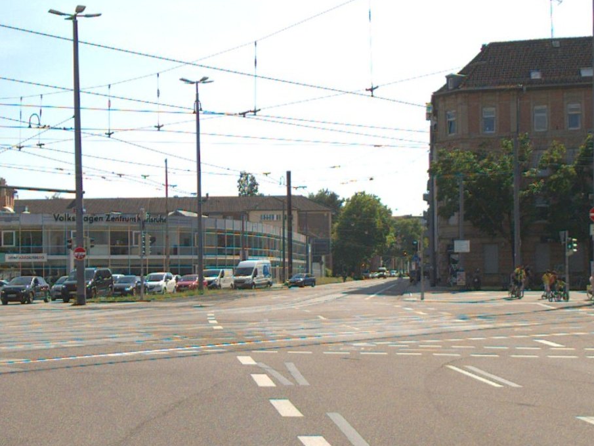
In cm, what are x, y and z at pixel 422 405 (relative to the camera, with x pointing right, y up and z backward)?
(153, -214, -1319)

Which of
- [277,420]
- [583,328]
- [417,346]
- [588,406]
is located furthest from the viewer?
[583,328]

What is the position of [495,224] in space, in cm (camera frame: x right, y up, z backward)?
(1479, -19, -8167)

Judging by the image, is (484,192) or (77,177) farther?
(484,192)

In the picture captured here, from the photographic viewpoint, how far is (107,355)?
64.2ft

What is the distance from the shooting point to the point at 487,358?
773 inches

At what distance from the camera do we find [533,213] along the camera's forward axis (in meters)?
81.6

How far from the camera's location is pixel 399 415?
1217 cm

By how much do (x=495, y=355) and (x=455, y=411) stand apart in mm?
7844

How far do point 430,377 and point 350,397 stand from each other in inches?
113

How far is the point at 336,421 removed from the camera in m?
11.6

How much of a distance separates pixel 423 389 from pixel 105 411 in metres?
4.91

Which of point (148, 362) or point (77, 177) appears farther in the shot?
point (77, 177)

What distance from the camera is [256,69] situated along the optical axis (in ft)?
93.3

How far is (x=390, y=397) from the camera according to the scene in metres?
13.9

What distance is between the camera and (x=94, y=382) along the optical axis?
49.2 feet

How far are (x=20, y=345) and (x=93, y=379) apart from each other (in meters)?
7.69

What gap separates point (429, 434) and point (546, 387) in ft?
16.5

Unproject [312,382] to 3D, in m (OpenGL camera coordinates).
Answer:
(0.23, -2.21, -15.45)

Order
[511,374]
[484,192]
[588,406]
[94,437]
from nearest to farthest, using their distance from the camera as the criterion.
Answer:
[94,437]
[588,406]
[511,374]
[484,192]

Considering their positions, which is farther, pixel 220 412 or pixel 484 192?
pixel 484 192

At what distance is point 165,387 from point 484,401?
4297 mm

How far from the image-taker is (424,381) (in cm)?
1582
